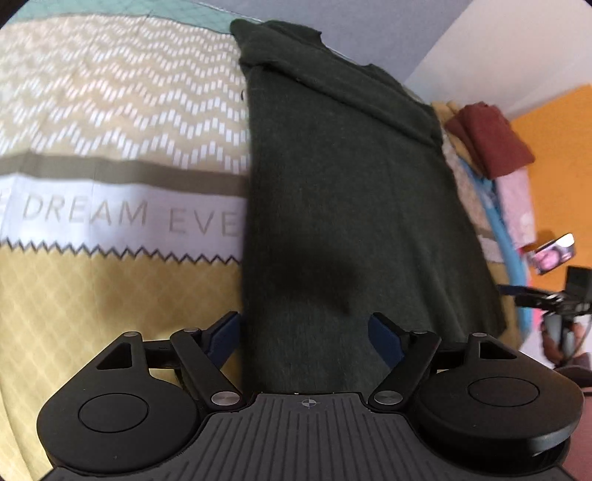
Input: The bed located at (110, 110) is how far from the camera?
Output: ~17.3 cm
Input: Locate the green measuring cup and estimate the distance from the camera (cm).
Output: No green measuring cup in view, so I can't say.
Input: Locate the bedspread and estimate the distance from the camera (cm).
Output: (110, 218), 14.8 cm
